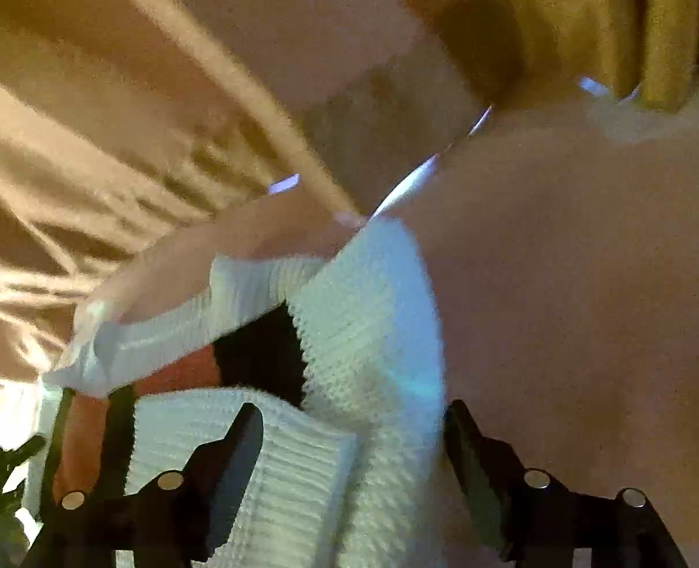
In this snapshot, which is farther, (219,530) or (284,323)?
(284,323)

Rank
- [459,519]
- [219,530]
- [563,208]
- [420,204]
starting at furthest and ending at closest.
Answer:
[420,204] → [563,208] → [459,519] → [219,530]

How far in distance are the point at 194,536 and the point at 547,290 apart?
0.140 meters

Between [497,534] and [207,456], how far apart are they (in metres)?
0.076

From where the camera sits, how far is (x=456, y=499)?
9.8cm

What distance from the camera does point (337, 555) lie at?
8.9cm

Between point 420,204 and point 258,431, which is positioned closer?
point 258,431

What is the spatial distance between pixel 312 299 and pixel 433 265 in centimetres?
5.5

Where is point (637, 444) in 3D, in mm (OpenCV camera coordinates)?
(95, 50, 79)

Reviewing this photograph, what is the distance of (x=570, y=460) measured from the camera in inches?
3.56

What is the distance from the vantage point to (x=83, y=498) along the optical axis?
58 mm

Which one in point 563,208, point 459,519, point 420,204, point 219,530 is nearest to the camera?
point 219,530

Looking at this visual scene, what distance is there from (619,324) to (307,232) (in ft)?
0.551

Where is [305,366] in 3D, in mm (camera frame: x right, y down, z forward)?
(-18, 33, 141)

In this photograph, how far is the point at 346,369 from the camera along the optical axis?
0.130 metres

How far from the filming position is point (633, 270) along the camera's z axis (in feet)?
0.345

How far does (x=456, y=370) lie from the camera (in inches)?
5.06

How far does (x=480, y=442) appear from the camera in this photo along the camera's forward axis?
8.8 cm

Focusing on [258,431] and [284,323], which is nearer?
[258,431]

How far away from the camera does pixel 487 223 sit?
152 mm

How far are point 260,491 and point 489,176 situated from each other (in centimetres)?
17.5

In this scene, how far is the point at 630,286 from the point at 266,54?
17.5cm

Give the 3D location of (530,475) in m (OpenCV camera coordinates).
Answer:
(0.046, 0.047, 0.071)
